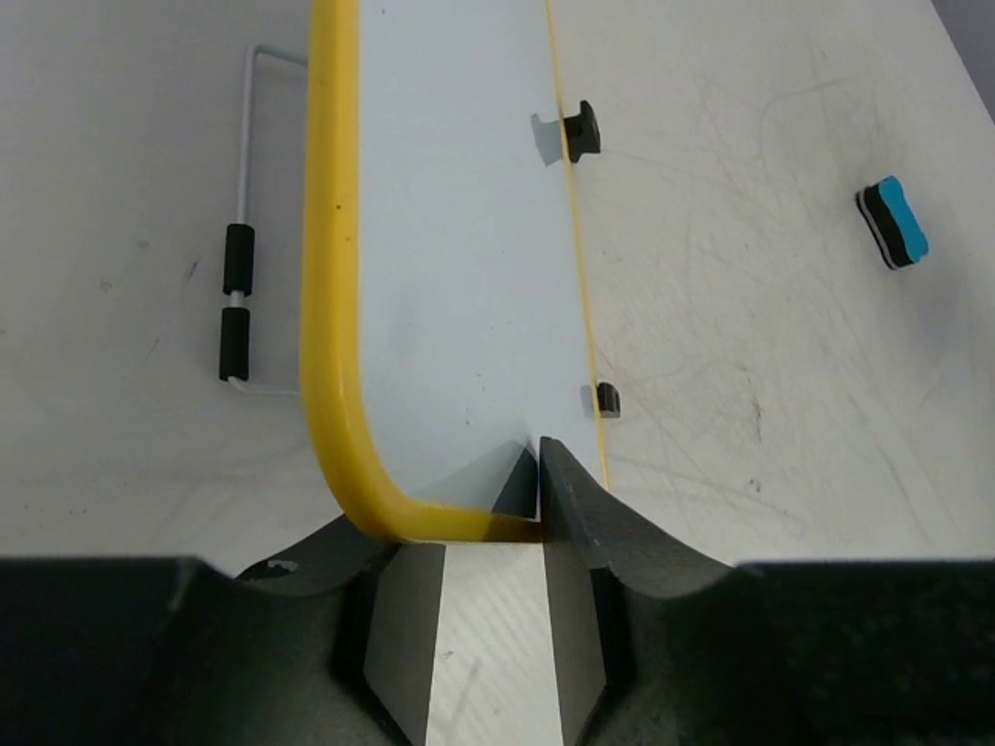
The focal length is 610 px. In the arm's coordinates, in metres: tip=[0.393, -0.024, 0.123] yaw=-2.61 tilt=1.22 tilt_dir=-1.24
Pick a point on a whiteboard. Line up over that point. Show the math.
Whiteboard: pixel (451, 233)
Spot straight below the gripper: (494, 452)
Offset right in the image ~ -0.026 m
Offset up in the image ~ 0.037 m
Image right, in the arm's axes = (cos(yaw), sin(yaw)) = (cos(-2.61), sin(-2.61)) = (-0.862, -0.507)
Image up, in the arm's axes = (-sin(yaw), cos(yaw)) = (0.507, -0.862)
Move = offset right * image right + offset up * image up = -0.026 * (-0.862, -0.507) + 0.037 * (0.507, -0.862) = (0.041, -0.019) m
Target = tip + move = (0.393, -0.024) + (0.041, -0.019) = (0.434, -0.043) m
Length of the move = sqrt(0.041**2 + (-0.019)**2) = 0.045 m
Lined up already (within 0.02 m)? 0.045 >= 0.02, so no
